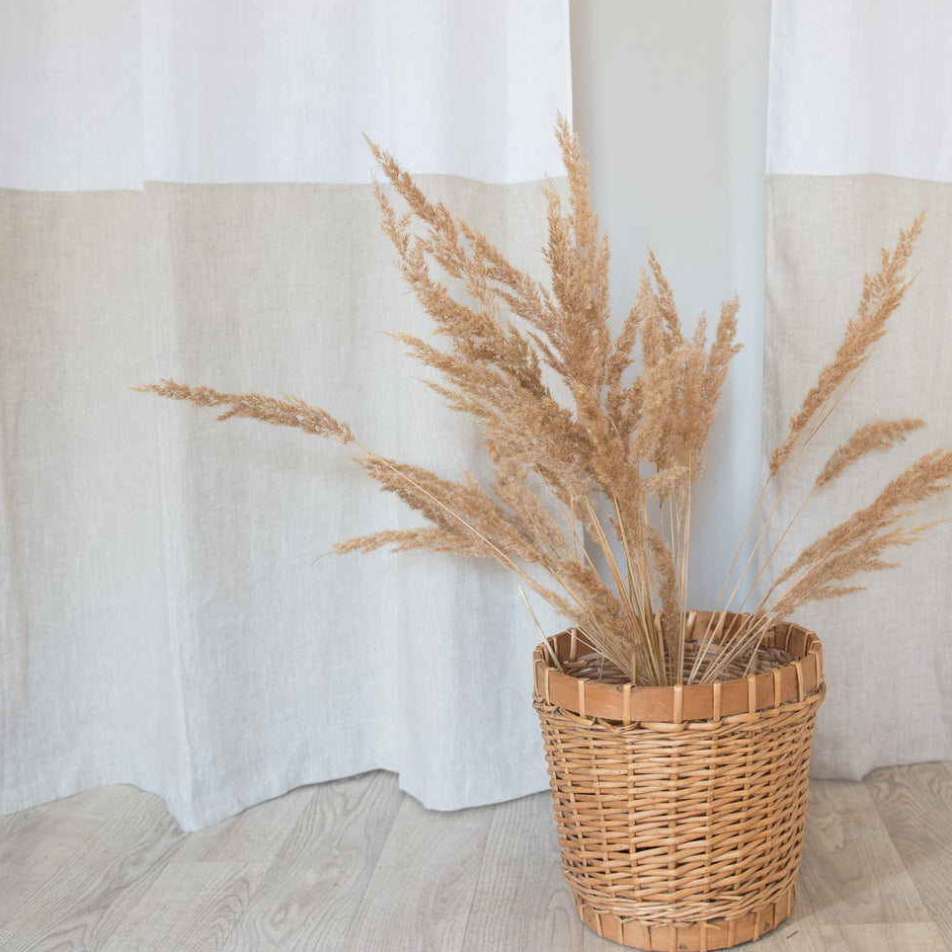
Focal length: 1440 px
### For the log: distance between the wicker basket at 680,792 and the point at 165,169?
Measured in 3D, the distance from the wicker basket at 680,792 to the point at 165,169 is 0.81 m.

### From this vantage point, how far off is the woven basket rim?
By my estimate, the woven basket rim is 1.25 m from the camera.

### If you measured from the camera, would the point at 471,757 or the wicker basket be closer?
Of the point at 471,757 and the wicker basket, nearest the camera position is the wicker basket.

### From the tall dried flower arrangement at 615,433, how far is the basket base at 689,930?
A string stretched from the tall dried flower arrangement at 615,433 to the basket base at 689,930 would measure 0.46 m.

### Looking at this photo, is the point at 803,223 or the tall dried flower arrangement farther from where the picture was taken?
Between the point at 803,223 and the tall dried flower arrangement, the object deeper in the scene is the point at 803,223.

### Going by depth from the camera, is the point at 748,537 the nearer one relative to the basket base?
No

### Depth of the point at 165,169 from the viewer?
Looking through the camera, the point at 165,169 is about 1.47 m away.

